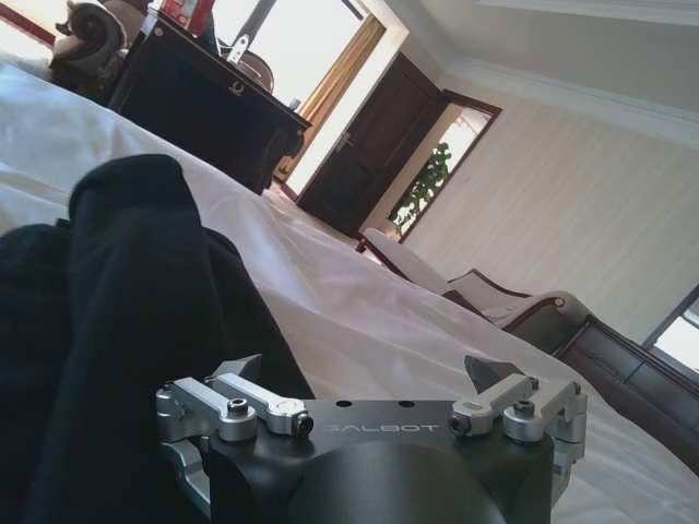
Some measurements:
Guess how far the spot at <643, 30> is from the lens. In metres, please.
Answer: 2.661 m
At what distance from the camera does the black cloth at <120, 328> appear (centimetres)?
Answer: 16.2 cm
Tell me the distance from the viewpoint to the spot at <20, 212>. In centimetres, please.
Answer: 24.3 cm
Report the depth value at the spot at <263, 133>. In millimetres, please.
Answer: 3120 mm
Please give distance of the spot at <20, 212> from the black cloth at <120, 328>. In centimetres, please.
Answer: 14.1 cm
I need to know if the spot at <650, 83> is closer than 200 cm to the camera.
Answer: No
